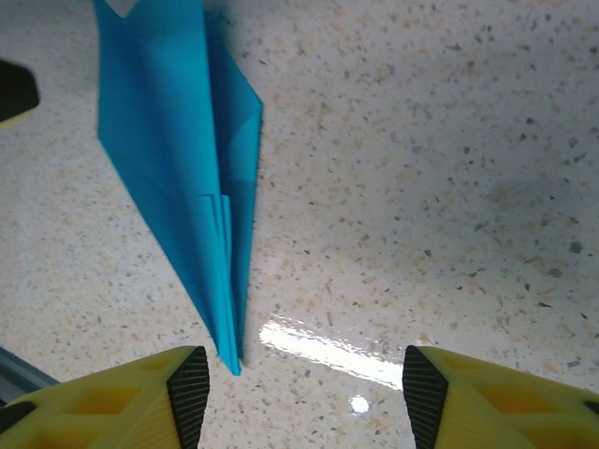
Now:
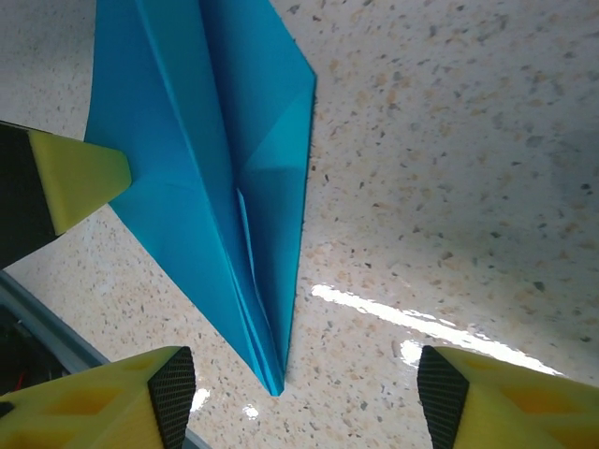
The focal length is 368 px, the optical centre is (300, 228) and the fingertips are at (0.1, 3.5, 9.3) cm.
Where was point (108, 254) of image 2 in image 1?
[64, 271]
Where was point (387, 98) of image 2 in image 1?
[317, 121]
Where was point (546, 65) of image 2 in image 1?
[419, 98]
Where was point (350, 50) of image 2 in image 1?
[288, 86]
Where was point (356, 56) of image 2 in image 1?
[293, 91]
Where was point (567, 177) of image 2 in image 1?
[439, 173]
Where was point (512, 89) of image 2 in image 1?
[400, 114]
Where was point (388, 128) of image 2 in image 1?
[318, 144]
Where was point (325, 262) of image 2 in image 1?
[272, 253]
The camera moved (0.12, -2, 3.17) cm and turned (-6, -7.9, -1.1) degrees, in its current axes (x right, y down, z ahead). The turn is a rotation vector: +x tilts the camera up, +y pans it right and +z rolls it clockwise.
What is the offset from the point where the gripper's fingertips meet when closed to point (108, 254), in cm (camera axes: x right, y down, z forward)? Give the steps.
Same point in image 1: (64, 271)
Lens distortion: small
Without the rotation = (64, 271) rotated by (6, 7.9, 1.1) degrees = (131, 227)
Shift in y = 227 - 254 = -27 px
Pixels from centre = 227 - 228 = -1 px
Depth = (focal length * move down - pixels from centre * move ahead) / shift = (368 * (-2) - (-1) * 3.17) / (-27) = (-736 - (-3.17)) / (-27) = -732.83 / (-27) = 27.1 cm
Right of the camera ≈ -14.3 cm
Down from the camera ≈ 2.0 cm
From the fingertips = (right, down, depth) - fingertips = (-14.3, 2.0, 27.1) - (0.1, 3.5, 9.3) = (-14.4, -1.5, 17.8) cm
Between the fingers? no
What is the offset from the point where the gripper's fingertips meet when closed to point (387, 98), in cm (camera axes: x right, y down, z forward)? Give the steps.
Same point in image 1: (317, 121)
Lens distortion: small
Without the rotation = (317, 121) rotated by (6, 7.9, 1.1) degrees = (373, 76)
Shift in y = 76 - 98 = -22 px
Pixels from centre = 76 - 228 = -152 px
Depth = (focal length * move down - pixels from centre * move ahead) / shift = (368 * (-2) - (-152) * 3.17) / (-22) = (-736 - (-481.84)) / (-22) = -254.16 / (-22) = 11.6 cm
Right of the camera = (x - centre x) * depth / focal length = (387 - 300) * 11.6 / 368 = 2.7 cm
Down from the camera = (y - centre y) * depth / focal length = (98 - 228) * 11.6 / 368 = -4.1 cm
From the fingertips = (right, down, depth) - fingertips = (2.7, -4.1, 11.6) - (0.1, 3.5, 9.3) = (2.6, -7.6, 2.3) cm
Between the fingers? no
